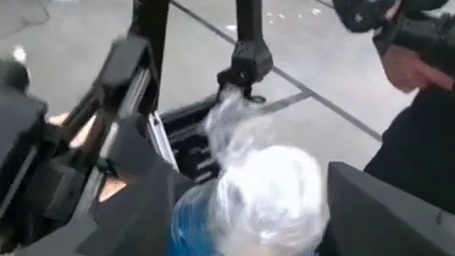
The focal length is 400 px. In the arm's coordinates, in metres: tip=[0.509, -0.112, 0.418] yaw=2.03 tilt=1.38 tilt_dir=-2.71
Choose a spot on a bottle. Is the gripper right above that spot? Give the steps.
Bottle: at (248, 218)
Where the gripper would land: (238, 253)
Error right in the picture ≈ 0.001 m
Error up in the picture ≈ 0.005 m
Picture right, in the arm's axes = (cos(yaw), sin(yaw)) = (cos(2.03), sin(2.03)) = (-0.443, 0.896)
Picture up, in the arm's axes = (-sin(yaw), cos(yaw)) = (-0.896, -0.443)
Move = error right × picture right + error up × picture up = 0.001 × (-0.443, 0.896) + 0.005 × (-0.896, -0.443) = (-0.005, -0.001) m
Target = tip + move = (0.509, -0.112) + (-0.005, -0.001) = (0.504, -0.113) m
Length of the move = √((-0.005)² + (-0.001)²) = 0.005 m
Lined up (within 0.02 m)? 0.005 < 0.02, so yes
